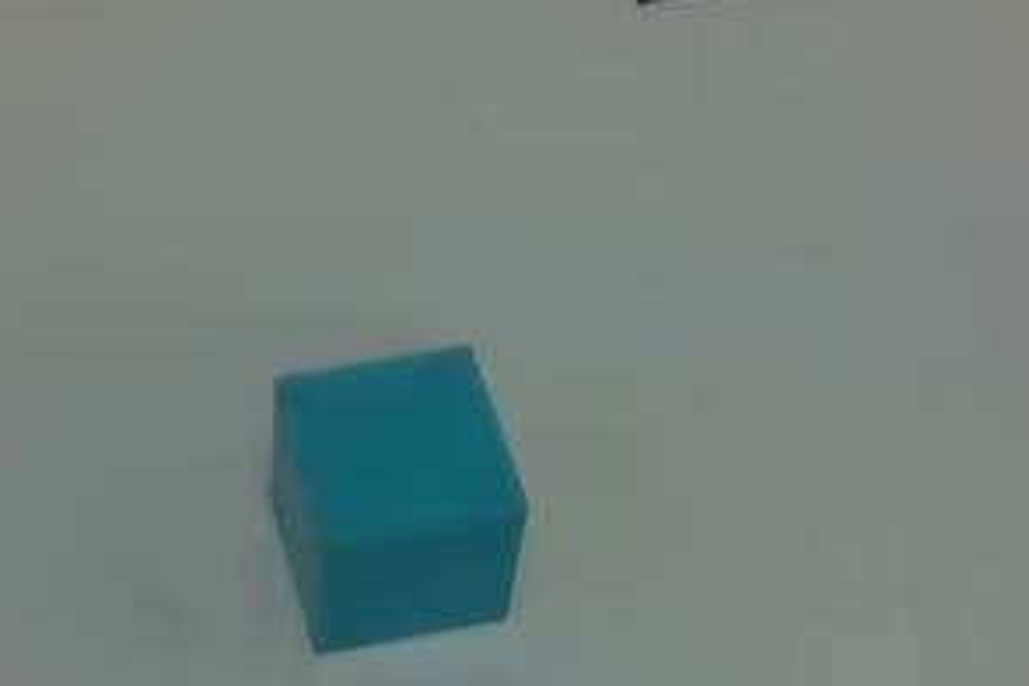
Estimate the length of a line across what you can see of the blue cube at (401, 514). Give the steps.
Physical size ≈ 5.5 cm
Endpoints: (374, 362), (423, 634)
Apparent size = √((423 - 374)² + (634 - 362)²) = 276 px
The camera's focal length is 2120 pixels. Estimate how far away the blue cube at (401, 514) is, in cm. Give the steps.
Depth = focal length × physical size / apparent size = 2120 × 5.5 / 276 = 42.2 cm
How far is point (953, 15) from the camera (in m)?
0.55
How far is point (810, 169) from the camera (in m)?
0.52
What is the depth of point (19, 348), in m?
0.47
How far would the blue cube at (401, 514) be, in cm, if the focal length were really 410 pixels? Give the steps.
Depth = focal length × physical size / apparent size = 410 × 5.5 / 276 = 8.2 cm
